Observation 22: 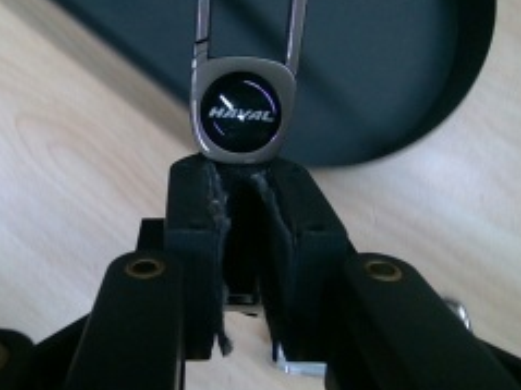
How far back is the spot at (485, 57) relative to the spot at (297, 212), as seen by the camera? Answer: About 14.2 cm.
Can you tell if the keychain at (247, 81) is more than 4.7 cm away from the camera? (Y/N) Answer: Y
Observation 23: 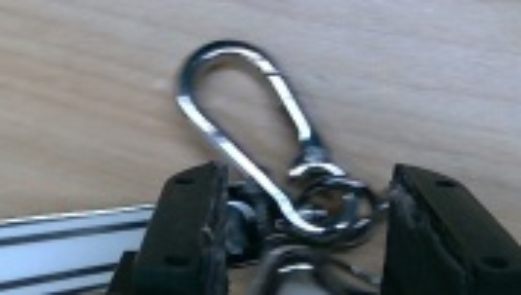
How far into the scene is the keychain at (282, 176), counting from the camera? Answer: Close to 12.7 cm.
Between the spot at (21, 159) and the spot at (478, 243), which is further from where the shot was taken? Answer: The spot at (21, 159) is further away.
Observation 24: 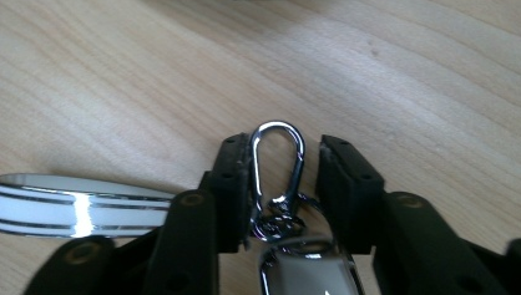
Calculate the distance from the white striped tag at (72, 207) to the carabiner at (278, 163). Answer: Close to 7.1 cm.
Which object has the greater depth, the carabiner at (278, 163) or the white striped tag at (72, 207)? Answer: The carabiner is further away.
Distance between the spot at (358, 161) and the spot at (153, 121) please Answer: Estimated: 7.8 cm.
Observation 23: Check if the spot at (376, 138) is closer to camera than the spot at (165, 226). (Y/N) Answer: N
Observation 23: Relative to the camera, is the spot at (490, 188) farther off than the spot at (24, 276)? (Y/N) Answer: Y
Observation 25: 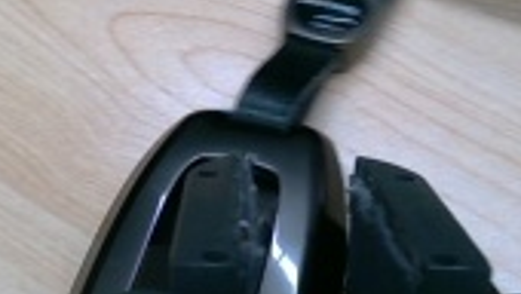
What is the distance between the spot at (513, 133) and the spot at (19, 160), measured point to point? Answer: Estimated: 9.8 cm.
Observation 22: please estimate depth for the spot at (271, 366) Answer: Estimated at 24.5 cm.
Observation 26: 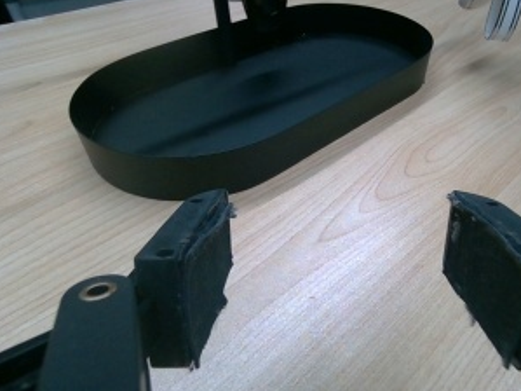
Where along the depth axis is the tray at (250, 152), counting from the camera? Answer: Roughly 20.9 cm from the viewpoint.
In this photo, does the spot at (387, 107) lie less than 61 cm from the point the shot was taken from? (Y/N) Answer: Y
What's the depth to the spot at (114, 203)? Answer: 22.2 cm.
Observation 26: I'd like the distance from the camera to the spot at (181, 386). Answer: That's 14.5 cm.
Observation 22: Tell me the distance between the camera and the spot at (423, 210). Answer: Approximately 25.4 cm.
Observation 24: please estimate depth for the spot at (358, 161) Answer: 7.7 cm, roughly.
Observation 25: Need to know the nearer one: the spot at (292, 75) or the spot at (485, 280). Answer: The closer one is the spot at (485, 280).
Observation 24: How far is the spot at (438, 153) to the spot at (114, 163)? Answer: approx 13.2 cm
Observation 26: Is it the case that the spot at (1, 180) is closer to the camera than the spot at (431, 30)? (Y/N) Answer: Y
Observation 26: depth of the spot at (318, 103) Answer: The depth is 28.8 cm.
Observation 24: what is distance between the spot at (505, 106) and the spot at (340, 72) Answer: It comes to 6.9 cm.
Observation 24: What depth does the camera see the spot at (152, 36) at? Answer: The depth is 10.6 cm.
